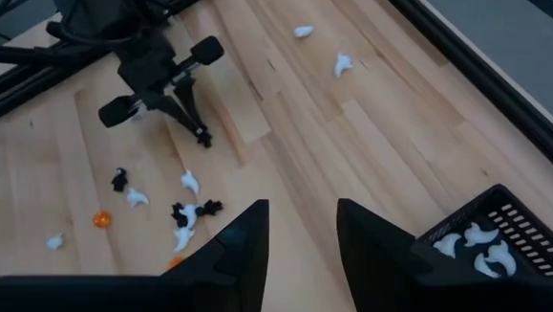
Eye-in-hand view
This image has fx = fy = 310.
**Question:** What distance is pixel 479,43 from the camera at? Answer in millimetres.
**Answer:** 1368

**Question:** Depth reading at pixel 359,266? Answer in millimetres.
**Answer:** 86

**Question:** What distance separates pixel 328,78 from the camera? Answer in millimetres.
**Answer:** 448

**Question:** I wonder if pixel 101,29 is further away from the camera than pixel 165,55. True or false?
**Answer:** False

